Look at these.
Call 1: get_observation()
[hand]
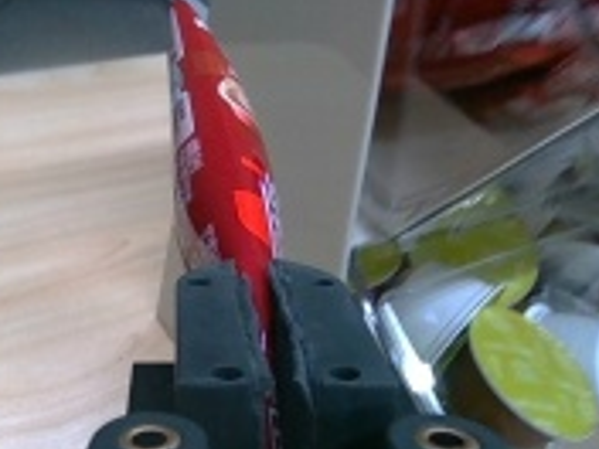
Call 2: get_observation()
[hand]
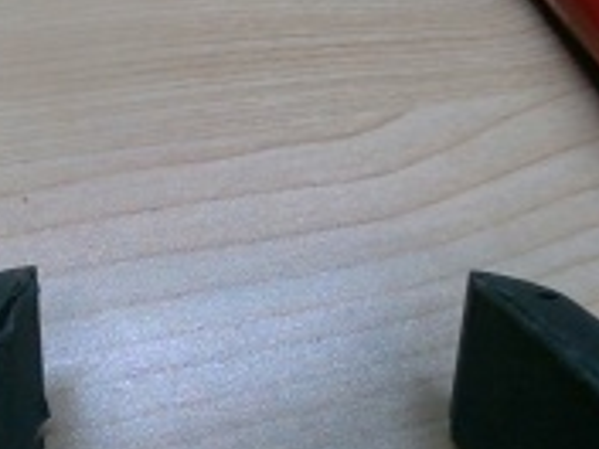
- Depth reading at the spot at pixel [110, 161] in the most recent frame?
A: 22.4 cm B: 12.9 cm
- B
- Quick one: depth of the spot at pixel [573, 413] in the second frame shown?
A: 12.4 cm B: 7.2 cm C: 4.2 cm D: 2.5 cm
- B
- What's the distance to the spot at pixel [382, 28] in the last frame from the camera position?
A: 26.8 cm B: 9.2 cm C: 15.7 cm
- C
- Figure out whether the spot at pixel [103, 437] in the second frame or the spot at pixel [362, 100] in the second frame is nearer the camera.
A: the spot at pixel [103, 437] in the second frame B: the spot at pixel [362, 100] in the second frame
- A
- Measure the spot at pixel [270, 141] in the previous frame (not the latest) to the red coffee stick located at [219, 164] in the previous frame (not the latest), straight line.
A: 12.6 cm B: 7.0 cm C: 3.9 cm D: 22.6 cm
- A
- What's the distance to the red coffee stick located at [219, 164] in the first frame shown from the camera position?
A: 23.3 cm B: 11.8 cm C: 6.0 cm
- B
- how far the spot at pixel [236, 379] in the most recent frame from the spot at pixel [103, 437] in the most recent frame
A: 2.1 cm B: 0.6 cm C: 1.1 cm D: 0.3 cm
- A
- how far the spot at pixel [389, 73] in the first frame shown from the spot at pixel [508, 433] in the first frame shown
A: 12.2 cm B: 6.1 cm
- A
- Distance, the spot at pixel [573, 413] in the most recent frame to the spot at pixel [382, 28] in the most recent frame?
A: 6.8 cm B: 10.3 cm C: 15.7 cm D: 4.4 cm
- B
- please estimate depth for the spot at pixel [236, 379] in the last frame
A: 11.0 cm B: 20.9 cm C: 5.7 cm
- A
